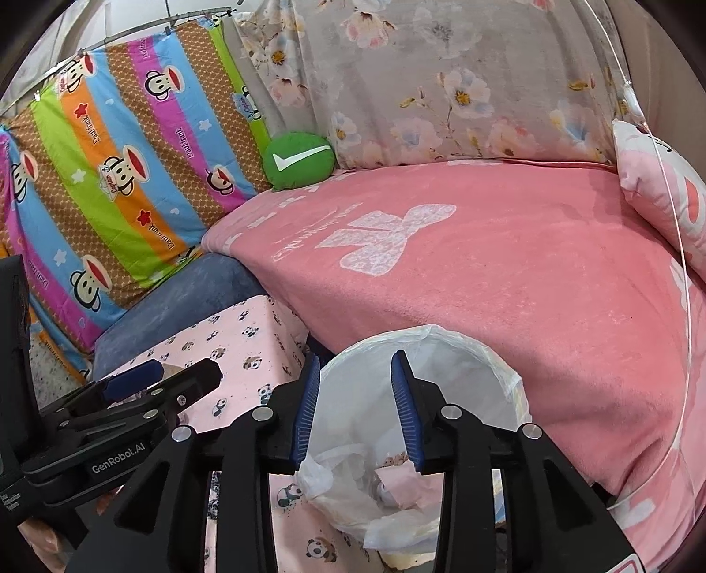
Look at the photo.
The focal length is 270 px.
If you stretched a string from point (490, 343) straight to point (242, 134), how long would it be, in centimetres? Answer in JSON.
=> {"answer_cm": 131.2}
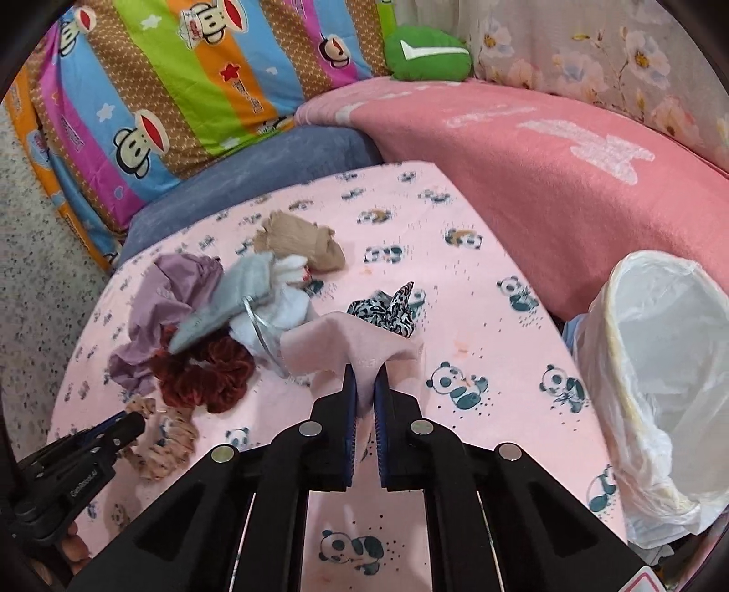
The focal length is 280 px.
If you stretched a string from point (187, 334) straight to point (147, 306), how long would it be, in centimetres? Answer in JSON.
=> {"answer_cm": 6.6}
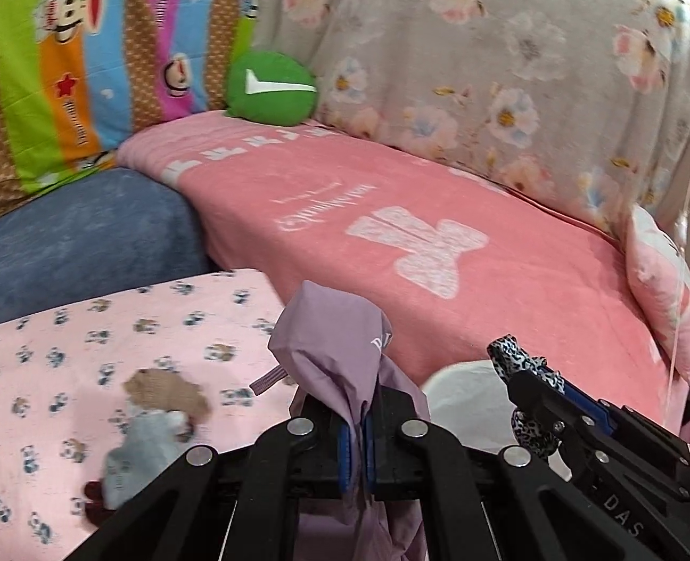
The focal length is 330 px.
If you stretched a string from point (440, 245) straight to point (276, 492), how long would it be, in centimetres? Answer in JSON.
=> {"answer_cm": 56.8}
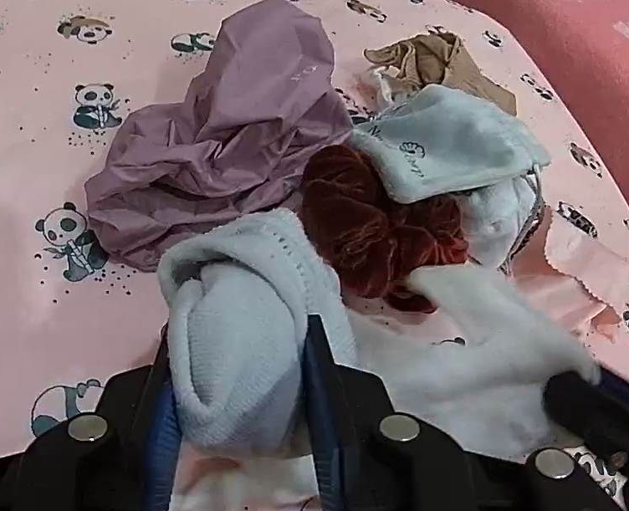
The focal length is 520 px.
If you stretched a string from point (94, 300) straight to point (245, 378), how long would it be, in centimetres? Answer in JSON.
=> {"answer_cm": 11.0}
